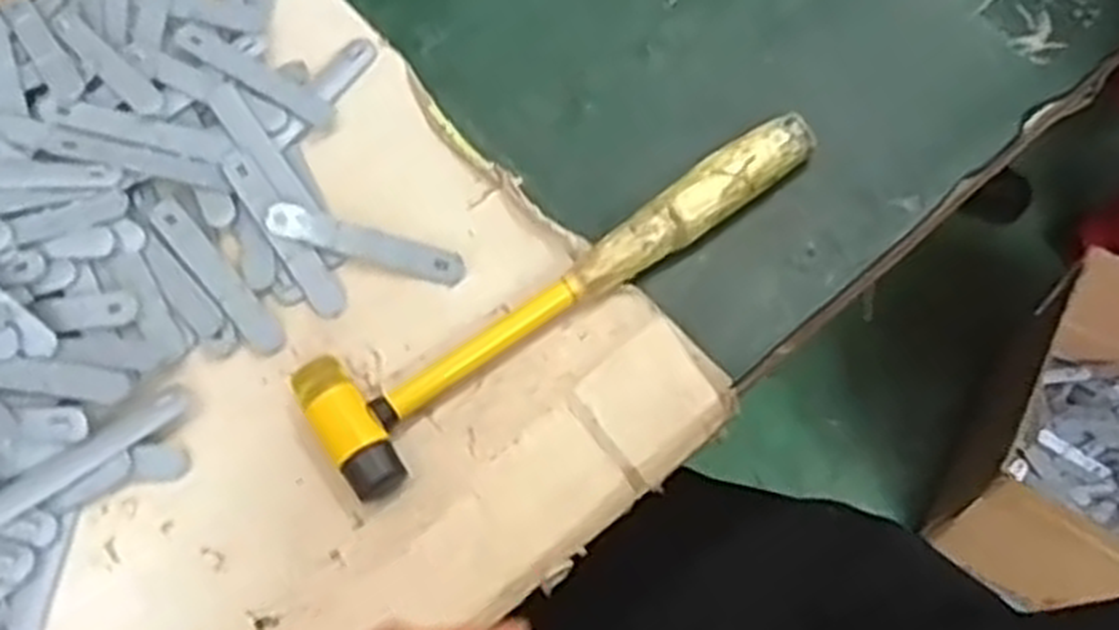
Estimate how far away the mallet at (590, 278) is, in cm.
46.9
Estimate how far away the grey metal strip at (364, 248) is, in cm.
48.1
